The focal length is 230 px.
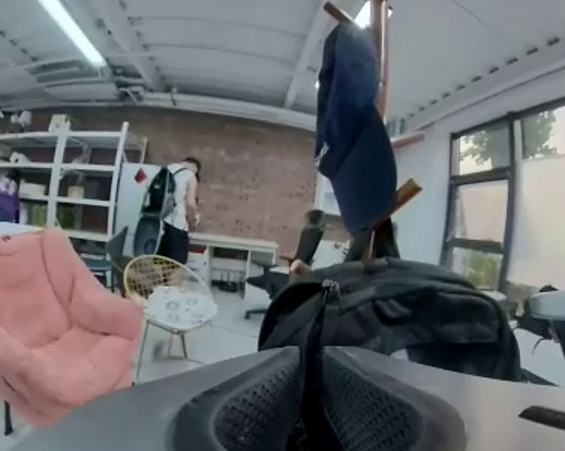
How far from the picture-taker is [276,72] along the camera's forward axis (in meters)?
2.574

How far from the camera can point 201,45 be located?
85.09 inches

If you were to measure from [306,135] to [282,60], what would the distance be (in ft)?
4.120

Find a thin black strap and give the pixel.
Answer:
(310,348)

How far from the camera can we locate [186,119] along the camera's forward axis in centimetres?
313.8

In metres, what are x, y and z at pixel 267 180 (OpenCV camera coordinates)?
(-0.225, -0.666, 3.332)

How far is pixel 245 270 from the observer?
3149 millimetres

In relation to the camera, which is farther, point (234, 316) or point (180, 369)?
point (234, 316)

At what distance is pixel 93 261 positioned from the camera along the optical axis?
1988 millimetres

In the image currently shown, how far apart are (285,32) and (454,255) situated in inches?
129.21

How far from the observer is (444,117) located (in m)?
2.535

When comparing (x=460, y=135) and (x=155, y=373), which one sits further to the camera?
(x=460, y=135)

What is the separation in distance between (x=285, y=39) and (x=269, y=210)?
7.142 feet

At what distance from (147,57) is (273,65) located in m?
1.600

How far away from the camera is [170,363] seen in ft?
4.354

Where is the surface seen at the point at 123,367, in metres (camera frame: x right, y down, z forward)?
(-0.687, 0.588, 0.764)

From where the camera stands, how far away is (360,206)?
0.261 meters

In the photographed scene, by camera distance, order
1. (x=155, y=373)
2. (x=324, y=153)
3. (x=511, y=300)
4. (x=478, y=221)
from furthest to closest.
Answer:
(x=478, y=221) → (x=511, y=300) → (x=155, y=373) → (x=324, y=153)
